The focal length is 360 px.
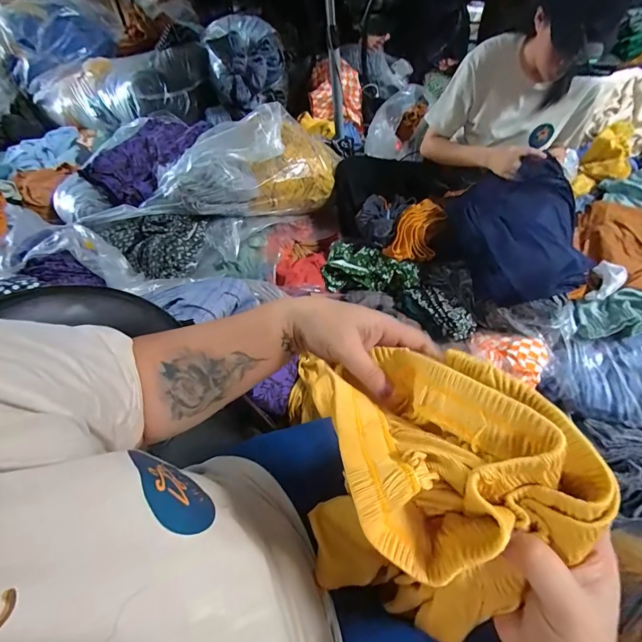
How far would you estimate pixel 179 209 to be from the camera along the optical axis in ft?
3.474

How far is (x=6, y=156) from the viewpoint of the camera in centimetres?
163.5

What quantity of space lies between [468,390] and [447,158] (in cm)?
107.2

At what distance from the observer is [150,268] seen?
1022mm

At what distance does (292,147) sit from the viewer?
115.9 cm

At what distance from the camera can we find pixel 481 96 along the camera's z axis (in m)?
1.026

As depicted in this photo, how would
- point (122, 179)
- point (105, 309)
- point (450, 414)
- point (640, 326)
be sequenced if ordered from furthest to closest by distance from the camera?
point (122, 179) → point (640, 326) → point (105, 309) → point (450, 414)

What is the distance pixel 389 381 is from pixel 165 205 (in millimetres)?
995

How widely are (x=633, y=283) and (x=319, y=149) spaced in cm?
97.9

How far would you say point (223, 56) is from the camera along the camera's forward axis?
155.6cm

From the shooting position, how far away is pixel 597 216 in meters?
1.091

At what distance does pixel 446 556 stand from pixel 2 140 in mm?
2528

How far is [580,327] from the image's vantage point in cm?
95.3

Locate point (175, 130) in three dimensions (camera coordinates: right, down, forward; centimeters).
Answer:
(-54.9, -72.1, 133.9)

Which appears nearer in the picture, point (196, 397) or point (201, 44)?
point (196, 397)

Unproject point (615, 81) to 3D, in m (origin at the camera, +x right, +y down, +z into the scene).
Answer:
(1.193, -0.969, 1.442)

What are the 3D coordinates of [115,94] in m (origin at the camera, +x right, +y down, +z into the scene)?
(-0.855, -0.943, 1.472)

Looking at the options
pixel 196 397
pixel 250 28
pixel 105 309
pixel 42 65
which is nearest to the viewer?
pixel 196 397

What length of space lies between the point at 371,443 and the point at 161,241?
0.960 meters

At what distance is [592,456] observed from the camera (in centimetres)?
21.6

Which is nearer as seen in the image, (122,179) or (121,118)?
(122,179)

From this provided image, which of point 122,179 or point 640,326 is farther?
point 122,179

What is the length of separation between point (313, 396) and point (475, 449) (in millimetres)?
505
